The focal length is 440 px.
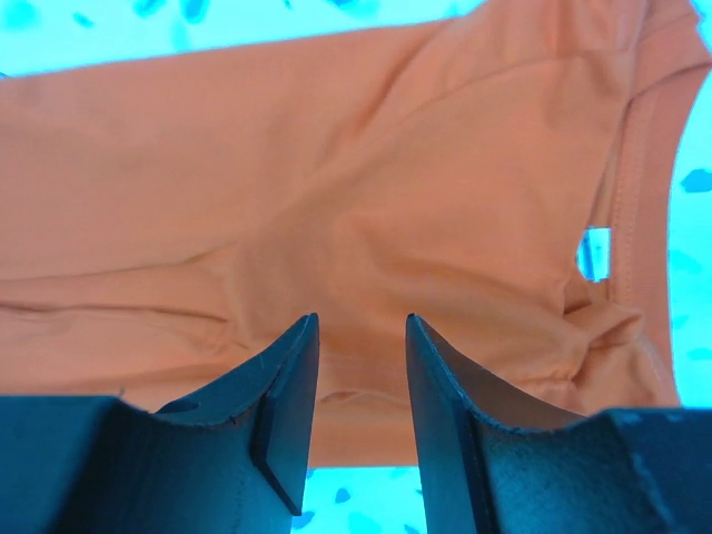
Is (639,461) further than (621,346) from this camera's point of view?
No

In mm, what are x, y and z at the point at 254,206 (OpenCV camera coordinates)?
(-57, -35, 226)

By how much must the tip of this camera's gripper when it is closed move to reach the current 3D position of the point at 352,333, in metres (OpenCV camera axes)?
(-0.005, 0.013, 0.082)

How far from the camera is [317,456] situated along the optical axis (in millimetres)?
244

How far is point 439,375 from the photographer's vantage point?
92mm

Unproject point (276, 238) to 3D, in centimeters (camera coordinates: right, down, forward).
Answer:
(-4.6, -1.8, 22.7)

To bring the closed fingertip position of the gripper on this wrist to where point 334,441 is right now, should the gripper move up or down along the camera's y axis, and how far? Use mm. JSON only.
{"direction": "down", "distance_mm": 75}

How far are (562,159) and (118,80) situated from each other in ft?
0.742

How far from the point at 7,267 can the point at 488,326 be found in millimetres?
264

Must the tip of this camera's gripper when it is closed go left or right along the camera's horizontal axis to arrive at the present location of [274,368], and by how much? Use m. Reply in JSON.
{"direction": "left", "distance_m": 0.019}

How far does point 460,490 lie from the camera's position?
0.213 feet

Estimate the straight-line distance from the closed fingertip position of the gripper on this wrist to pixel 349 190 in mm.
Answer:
94

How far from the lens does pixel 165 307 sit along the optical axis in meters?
0.237

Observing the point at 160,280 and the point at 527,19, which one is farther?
the point at 160,280

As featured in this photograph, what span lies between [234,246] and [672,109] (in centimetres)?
22.6

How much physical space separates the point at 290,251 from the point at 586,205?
0.150 metres

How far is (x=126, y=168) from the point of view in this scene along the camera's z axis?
8.92 inches

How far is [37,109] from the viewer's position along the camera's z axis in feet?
0.738

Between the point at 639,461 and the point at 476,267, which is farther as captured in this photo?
the point at 476,267

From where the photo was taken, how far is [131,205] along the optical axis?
0.753 ft

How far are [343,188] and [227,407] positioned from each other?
6.40 inches

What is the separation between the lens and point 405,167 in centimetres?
21.8

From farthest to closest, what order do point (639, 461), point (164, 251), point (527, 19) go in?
point (164, 251) → point (527, 19) → point (639, 461)

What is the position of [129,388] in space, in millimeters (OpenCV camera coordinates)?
(-133, 65, 245)

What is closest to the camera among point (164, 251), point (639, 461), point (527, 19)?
point (639, 461)

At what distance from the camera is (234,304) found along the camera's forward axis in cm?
23.4

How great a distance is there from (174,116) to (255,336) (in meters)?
0.121
